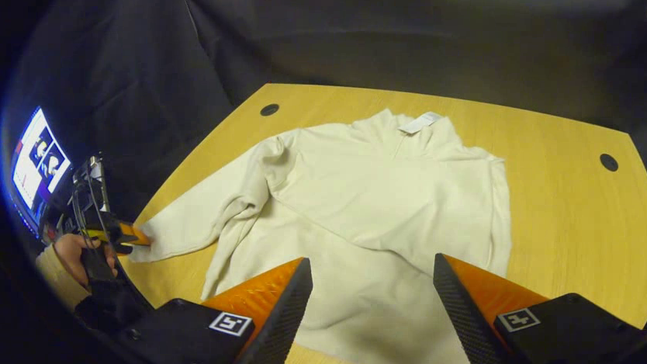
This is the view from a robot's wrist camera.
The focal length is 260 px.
Operator: From this vantage point, how far off is the spot at (268, 64)?
Robot: 758 mm
Operator: Tell me how far into the scene the spot at (423, 81) sits, measured from the camera.
Robot: 537 mm
Operator: If you measured from the camera, would the spot at (360, 3) or the spot at (216, 54) be closer?
Robot: The spot at (360, 3)
Operator: I'm wondering how far the spot at (202, 244) is from the spot at (205, 224).
Robot: 51 mm
Operator: Which one's further back, the spot at (205, 224) or the spot at (503, 320)?
Robot: The spot at (205, 224)
Operator: distance the spot at (268, 64) and the spot at (423, 81)
Robot: 528 mm
Operator: depth of the spot at (202, 244)
Robot: 436 mm
